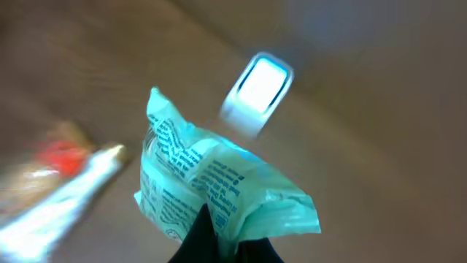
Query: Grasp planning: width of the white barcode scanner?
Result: 9 centimetres
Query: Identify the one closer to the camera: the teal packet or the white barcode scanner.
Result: The teal packet
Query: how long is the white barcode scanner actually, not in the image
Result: 16 centimetres
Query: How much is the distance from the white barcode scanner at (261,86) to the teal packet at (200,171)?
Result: 37 centimetres
